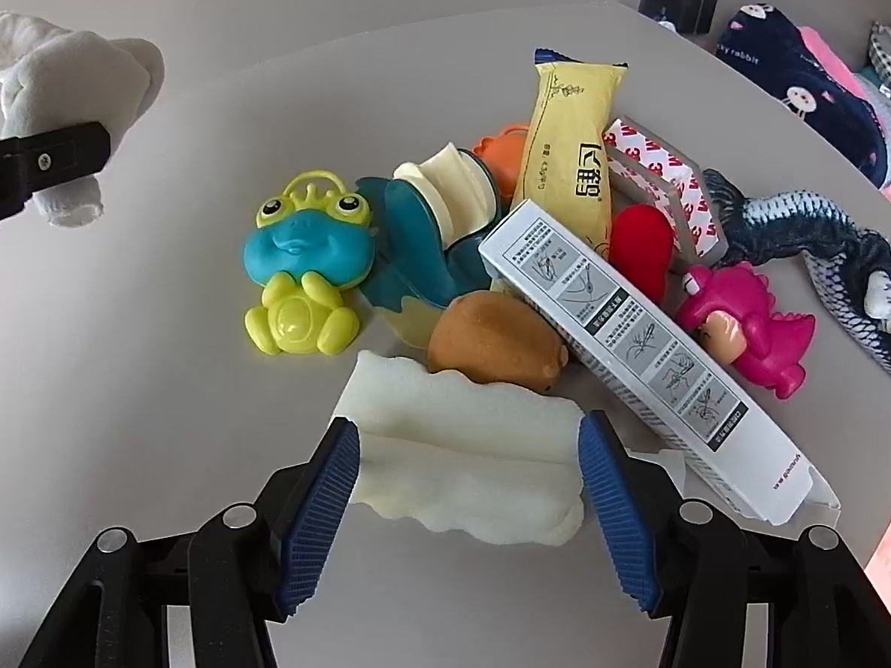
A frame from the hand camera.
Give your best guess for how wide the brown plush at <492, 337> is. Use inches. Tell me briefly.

The brown plush at <492, 337> has a width of 1.1 in.

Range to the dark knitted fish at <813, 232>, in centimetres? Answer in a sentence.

The dark knitted fish at <813, 232> has a depth from the camera of 16.7 cm.

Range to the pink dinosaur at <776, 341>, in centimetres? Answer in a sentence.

The camera sees the pink dinosaur at <776, 341> at a depth of 15.5 cm.

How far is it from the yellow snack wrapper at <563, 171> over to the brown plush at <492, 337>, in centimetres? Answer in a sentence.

The direct distance between the yellow snack wrapper at <563, 171> and the brown plush at <492, 337> works out to 8.3 cm.

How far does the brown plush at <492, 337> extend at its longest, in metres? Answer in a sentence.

The real-world length of the brown plush at <492, 337> comes to approximately 0.045 m.

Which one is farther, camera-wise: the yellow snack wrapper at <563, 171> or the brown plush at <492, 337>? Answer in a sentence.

For the yellow snack wrapper at <563, 171> versus the brown plush at <492, 337>, the deeper object is the yellow snack wrapper.

